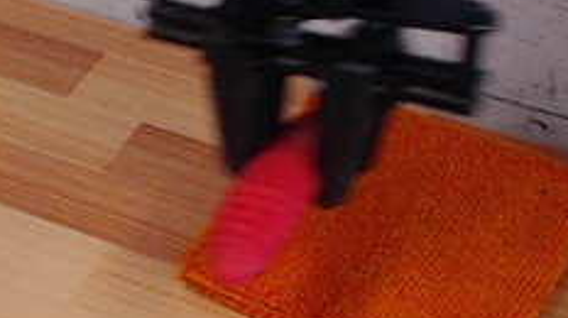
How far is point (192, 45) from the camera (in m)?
0.446
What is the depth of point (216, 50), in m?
0.431
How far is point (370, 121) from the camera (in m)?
0.420
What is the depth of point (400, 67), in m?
0.416
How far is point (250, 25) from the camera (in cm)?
43.2
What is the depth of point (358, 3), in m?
0.407
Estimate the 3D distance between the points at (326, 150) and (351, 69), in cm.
2.9
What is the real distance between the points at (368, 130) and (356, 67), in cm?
2.0
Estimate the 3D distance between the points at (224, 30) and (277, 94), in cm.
3.8
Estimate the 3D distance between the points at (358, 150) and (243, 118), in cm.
3.6
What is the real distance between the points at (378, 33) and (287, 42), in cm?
2.7
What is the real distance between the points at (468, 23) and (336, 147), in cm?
5.4
